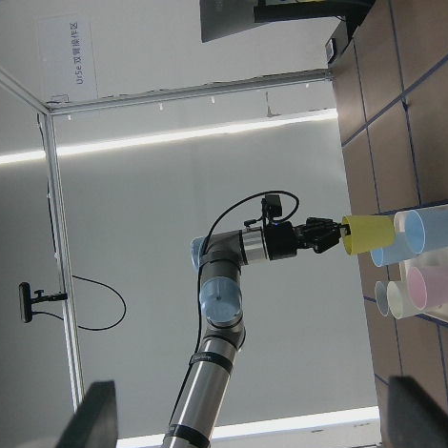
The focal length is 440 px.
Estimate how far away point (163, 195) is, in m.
2.68
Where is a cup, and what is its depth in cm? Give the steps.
Location: (434, 286)
Opposite edges: (437, 266), (440, 305)
Apparent size = sqrt((440 - 437)^2 + (305 - 266)^2) = 39 px
True size: about 6.7 cm
Depth = focal length * true size / apparent size = 440 * 6.7 / 39 = 75.6 cm
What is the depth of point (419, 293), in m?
0.78
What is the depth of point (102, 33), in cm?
275.4
